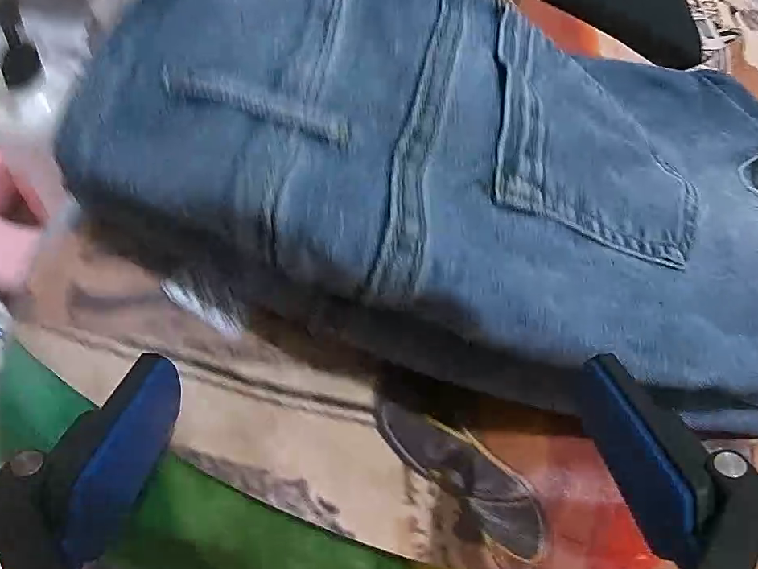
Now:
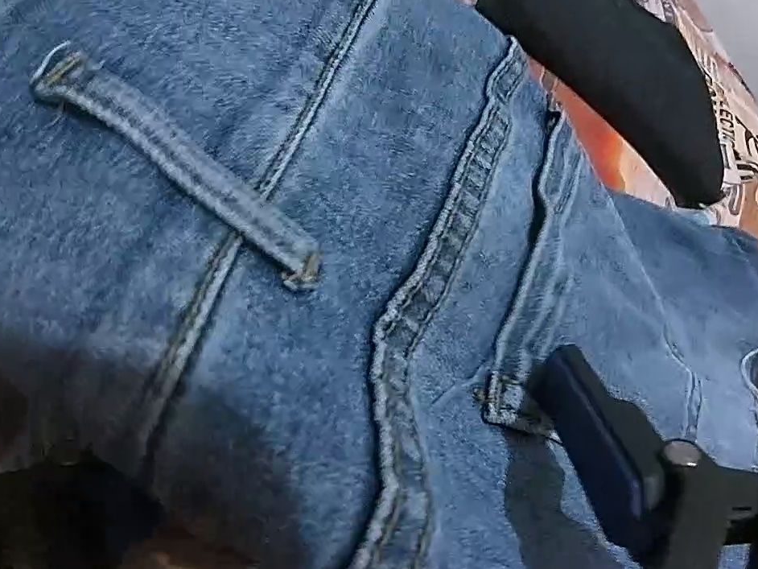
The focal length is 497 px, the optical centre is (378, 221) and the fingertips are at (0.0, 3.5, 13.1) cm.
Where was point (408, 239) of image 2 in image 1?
[404, 102]
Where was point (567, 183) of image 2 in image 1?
[522, 50]
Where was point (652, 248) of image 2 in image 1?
[628, 94]
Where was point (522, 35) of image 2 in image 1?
out of view
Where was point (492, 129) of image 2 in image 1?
[448, 26]
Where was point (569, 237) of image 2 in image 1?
[537, 87]
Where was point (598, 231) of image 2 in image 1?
[567, 84]
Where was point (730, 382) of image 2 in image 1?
[730, 188]
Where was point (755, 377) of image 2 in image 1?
[757, 183]
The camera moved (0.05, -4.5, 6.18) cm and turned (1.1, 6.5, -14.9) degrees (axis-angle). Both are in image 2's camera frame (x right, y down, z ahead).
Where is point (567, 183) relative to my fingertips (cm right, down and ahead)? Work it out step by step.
In image 1: (522, 50)
Lens distortion: too large to triangulate
Estimated depth ~ 15.2 cm
Right of the camera ~ 6.1 cm
Down from the camera ~ -1.2 cm
From the fingertips = (right, down, depth) - fingertips = (6.1, -1.2, 15.2) - (0.0, 3.5, 13.1) = (6.1, -4.7, 2.1) cm
Would the fingertips close on that exact spot? no
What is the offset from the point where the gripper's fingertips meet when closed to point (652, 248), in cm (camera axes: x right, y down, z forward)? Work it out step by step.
In image 1: (628, 94)
Lens distortion: too large to triangulate
Estimated depth ~ 20.9 cm
Right of the camera ~ 13.0 cm
Down from the camera ~ 1.3 cm
From the fingertips = (right, down, depth) - fingertips = (13.0, 1.3, 20.9) - (0.0, 3.5, 13.1) = (13.0, -2.2, 7.8) cm
Would the fingertips close on that exact spot? no
